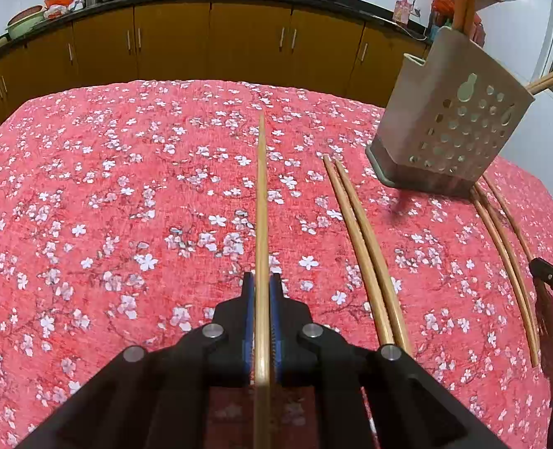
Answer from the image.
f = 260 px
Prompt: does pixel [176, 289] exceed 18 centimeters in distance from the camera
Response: no

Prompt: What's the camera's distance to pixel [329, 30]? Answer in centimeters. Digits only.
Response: 96

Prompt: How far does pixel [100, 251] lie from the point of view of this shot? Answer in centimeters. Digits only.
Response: 12

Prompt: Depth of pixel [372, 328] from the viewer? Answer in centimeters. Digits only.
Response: 12

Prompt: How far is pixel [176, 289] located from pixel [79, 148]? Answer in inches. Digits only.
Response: 7

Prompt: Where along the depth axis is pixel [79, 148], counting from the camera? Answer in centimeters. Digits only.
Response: 17

